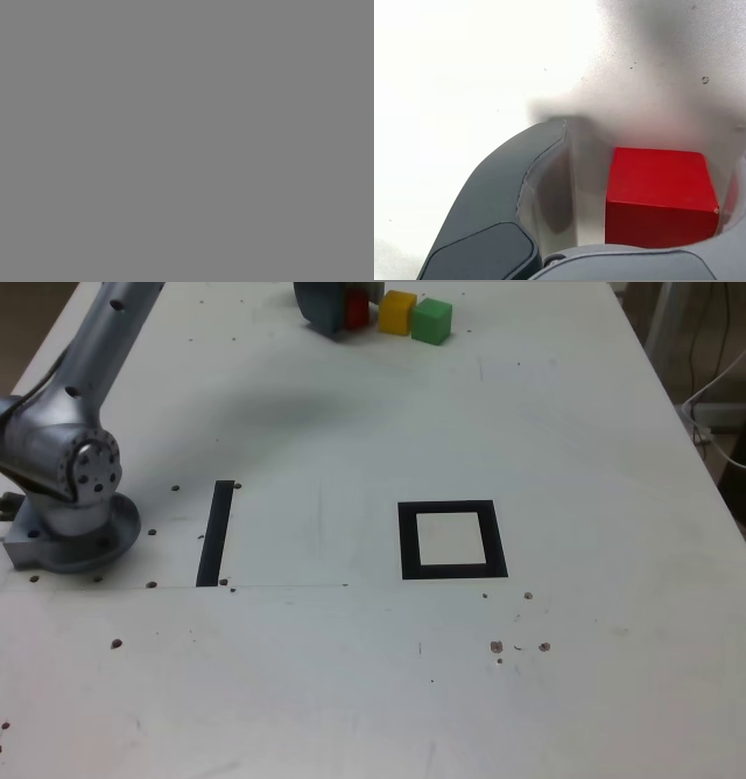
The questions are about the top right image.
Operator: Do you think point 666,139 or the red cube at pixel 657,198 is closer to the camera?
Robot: red cube at pixel 657,198
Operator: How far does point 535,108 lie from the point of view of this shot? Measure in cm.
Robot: 14.3
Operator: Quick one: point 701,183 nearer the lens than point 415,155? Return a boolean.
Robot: true
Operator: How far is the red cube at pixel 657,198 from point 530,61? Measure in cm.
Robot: 7.6
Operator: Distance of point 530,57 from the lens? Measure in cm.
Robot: 13.1
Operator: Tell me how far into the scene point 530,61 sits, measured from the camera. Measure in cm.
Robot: 13.2
